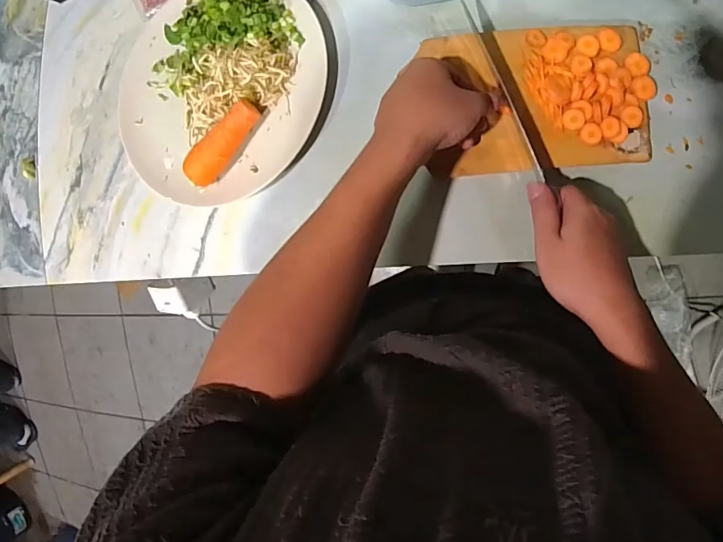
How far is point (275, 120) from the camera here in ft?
1.560

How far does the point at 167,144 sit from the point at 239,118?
0.113 metres

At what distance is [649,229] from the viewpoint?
40.9 centimetres

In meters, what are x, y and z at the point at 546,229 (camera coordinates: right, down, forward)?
(0.142, -0.033, 0.364)

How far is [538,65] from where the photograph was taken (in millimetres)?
398

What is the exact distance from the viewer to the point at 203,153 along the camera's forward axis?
1.502ft

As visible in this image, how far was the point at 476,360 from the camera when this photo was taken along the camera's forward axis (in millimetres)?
317

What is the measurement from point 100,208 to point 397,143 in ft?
1.363

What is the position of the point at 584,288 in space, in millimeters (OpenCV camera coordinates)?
(161, 13, 334)

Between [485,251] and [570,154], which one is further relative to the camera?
[485,251]

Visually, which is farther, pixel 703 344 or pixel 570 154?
pixel 703 344

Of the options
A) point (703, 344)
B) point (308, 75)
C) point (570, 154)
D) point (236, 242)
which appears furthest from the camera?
point (703, 344)

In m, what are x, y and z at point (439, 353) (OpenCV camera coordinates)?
(0.053, 0.056, 0.332)

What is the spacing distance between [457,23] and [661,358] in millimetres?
351

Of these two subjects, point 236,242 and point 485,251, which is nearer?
point 485,251

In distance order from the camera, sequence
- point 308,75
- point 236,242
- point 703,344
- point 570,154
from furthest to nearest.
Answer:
1. point 703,344
2. point 236,242
3. point 308,75
4. point 570,154

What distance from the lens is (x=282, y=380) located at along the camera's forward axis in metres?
0.314

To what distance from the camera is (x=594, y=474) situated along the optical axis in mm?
217

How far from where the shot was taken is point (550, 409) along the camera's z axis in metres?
0.274

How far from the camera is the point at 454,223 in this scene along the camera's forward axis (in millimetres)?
455

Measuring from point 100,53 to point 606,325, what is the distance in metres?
0.642

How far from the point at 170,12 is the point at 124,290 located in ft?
4.626

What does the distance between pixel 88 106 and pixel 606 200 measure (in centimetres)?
61.1
